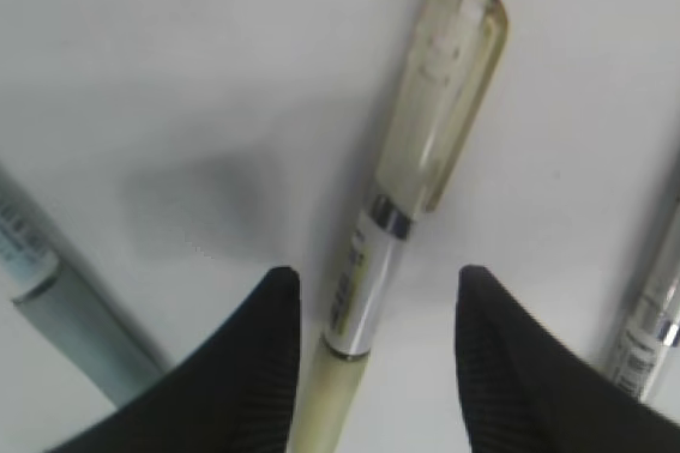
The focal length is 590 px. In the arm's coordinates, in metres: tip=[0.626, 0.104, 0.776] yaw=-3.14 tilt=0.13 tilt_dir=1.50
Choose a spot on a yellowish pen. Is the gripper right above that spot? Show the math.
Yellowish pen: pixel (404, 212)
Spot straight below the gripper: (379, 301)
Error right in the image ≈ 0.004 m
Error up in the image ≈ 0.022 m
Image right, in the arm's axes = (cos(yaw), sin(yaw)) = (cos(-3.14), sin(-3.14)) = (-1.000, -0.002)
Image up, in the arm's axes = (-sin(yaw), cos(yaw)) = (0.002, -1.000)
Move = error right · image right + error up · image up = 0.004 · (-1.000, -0.002) + 0.022 · (0.002, -1.000) = (-0.004, -0.022) m
Goal = tip + move = (0.626, 0.104) + (-0.004, -0.022) = (0.622, 0.082) m
Distance to move = √((-0.004)² + (-0.022)²) = 0.022 m
Lined up (within 0.02 m)? 0.022 ≥ 0.02, so no
